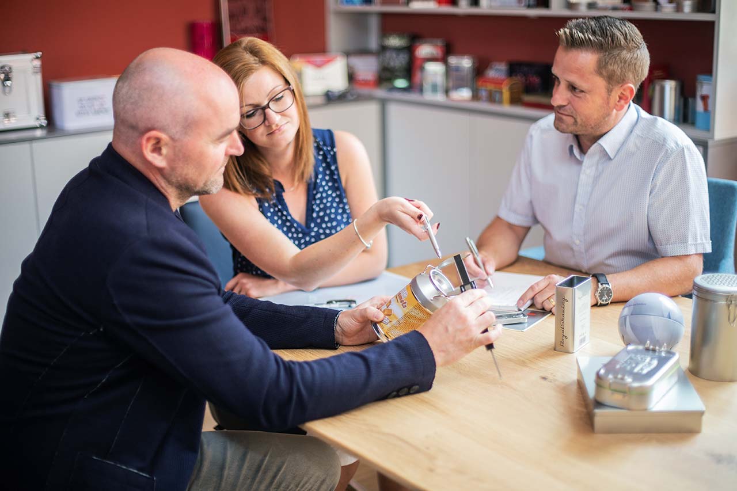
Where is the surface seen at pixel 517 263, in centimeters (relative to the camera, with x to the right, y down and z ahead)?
(41, 5, 227)

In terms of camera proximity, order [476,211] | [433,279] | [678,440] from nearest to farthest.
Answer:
[678,440] < [433,279] < [476,211]

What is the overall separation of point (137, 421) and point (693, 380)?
994mm

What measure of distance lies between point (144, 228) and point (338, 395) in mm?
426

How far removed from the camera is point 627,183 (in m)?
2.14

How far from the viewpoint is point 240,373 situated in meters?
1.32

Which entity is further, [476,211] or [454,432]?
[476,211]

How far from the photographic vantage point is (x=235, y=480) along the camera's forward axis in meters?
1.61

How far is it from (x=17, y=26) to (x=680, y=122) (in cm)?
290

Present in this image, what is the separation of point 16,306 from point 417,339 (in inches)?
28.1

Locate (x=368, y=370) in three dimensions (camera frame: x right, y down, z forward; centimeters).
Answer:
(0, 22, 143)

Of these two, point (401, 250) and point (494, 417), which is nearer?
point (494, 417)

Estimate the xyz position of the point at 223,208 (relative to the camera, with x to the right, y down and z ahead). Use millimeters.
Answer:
(-386, -99, 2174)

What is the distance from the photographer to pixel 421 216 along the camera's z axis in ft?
5.94

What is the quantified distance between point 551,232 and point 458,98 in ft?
5.93

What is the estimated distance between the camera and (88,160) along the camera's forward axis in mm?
3584

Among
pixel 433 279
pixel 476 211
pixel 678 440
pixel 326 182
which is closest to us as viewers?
pixel 678 440

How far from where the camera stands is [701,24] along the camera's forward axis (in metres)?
3.21

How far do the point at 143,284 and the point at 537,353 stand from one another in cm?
79

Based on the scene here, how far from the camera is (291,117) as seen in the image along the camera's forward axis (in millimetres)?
2170

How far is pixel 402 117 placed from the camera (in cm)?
427

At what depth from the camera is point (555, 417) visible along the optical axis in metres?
1.38

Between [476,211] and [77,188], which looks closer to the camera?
[77,188]
